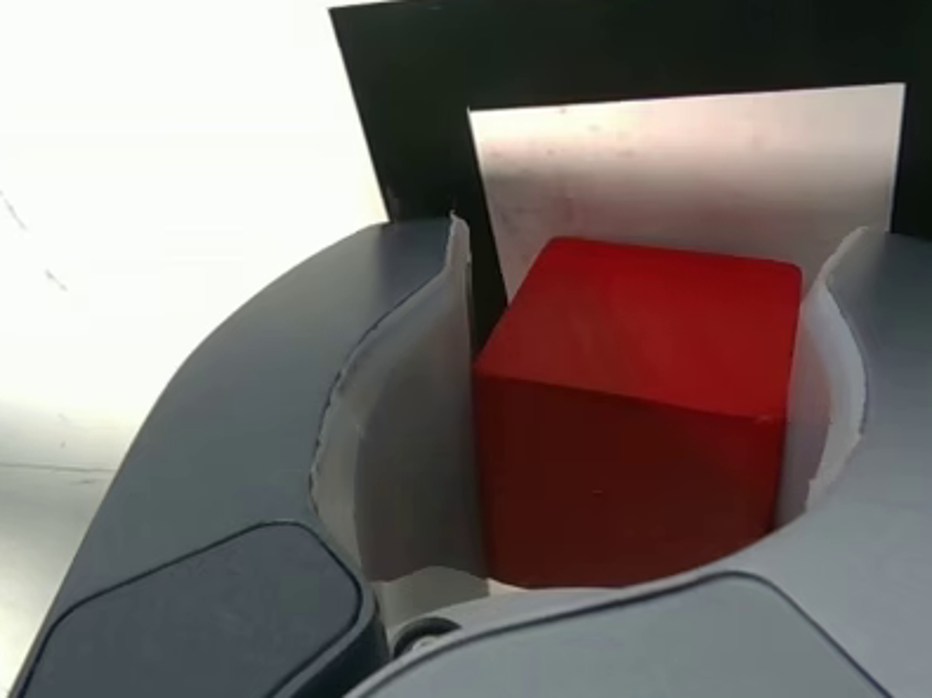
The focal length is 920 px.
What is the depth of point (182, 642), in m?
0.069
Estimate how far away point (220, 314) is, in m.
0.184
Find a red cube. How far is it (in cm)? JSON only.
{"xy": [635, 364], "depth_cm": 12.2}
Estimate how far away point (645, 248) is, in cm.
14.8
